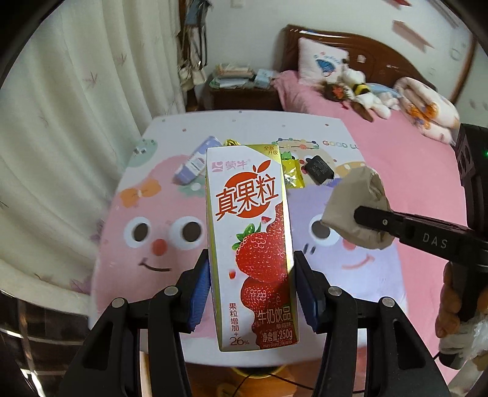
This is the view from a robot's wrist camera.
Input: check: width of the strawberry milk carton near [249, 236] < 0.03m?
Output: No
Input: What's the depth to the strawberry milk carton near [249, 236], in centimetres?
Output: 9.2cm
